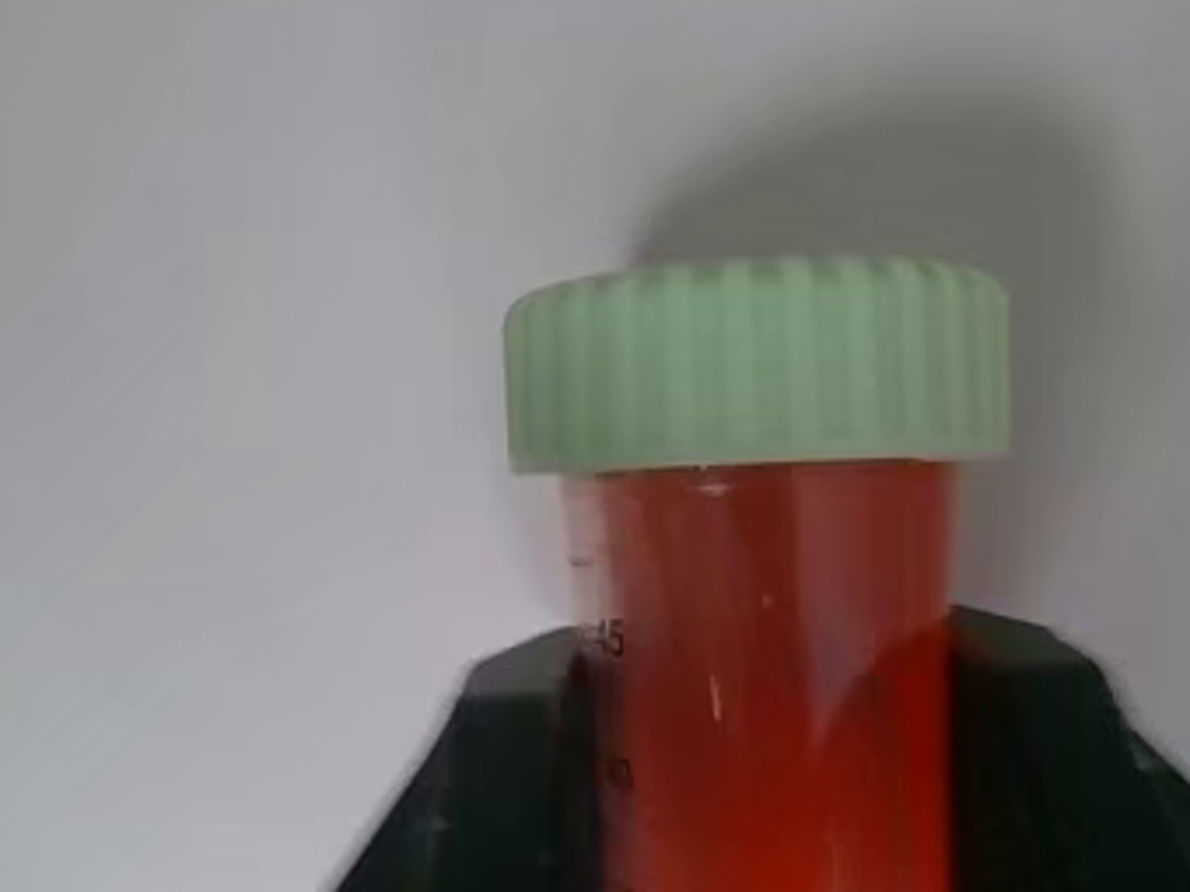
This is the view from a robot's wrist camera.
Input: wondering how long the green screw cap is
A: 2 centimeters
B: 3 centimeters
Output: B
